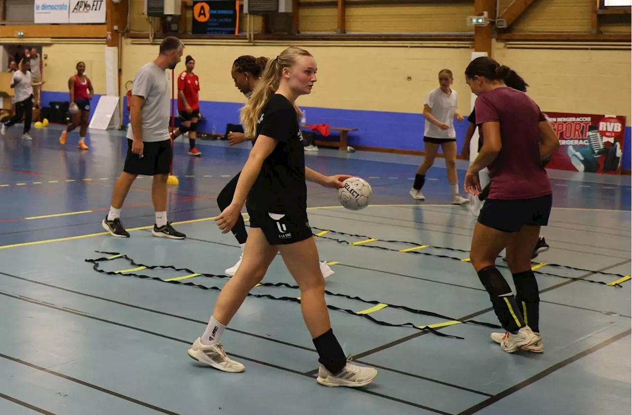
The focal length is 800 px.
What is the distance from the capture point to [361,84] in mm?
20312

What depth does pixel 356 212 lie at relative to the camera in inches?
427

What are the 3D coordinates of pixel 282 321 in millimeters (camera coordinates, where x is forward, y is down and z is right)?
(5715, 819, -239)

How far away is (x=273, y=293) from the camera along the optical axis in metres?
6.52

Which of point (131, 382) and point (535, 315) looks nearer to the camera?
point (131, 382)

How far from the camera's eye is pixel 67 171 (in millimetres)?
14188

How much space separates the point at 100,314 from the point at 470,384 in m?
2.70

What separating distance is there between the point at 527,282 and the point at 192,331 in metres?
2.28

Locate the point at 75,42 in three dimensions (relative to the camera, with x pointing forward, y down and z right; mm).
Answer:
(26406, -5453, -7955)

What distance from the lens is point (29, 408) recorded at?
13.1ft

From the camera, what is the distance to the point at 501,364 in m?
4.94

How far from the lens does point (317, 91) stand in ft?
69.2

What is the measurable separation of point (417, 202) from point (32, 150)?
9.61 m

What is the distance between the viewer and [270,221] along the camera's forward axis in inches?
170

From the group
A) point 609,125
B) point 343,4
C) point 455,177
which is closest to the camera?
point 455,177

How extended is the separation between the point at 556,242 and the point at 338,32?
1256cm

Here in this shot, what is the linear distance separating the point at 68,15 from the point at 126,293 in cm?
2216

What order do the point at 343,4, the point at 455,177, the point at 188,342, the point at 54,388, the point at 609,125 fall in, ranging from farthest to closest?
the point at 343,4
the point at 609,125
the point at 455,177
the point at 188,342
the point at 54,388

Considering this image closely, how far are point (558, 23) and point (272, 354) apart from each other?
14431mm

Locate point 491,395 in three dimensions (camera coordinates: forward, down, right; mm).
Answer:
(4383, 1035, 962)

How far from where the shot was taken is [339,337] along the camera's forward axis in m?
5.41

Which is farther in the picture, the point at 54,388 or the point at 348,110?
the point at 348,110

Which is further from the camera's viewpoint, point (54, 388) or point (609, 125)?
point (609, 125)
